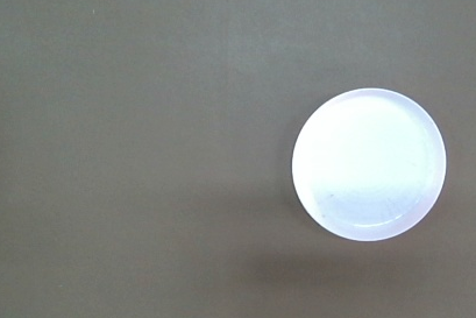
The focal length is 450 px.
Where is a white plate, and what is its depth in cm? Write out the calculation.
Position in the image: (368, 156)
Endpoints: (292, 164), (445, 164)
Apparent size = 445 - 292 = 153 px
True size: about 18.4 cm
Distance from the camera = focal length * true size / apparent size = 450 * 18.4 / 153 = 54.1 cm
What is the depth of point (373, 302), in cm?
59.4
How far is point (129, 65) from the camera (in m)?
0.536
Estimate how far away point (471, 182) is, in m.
0.562
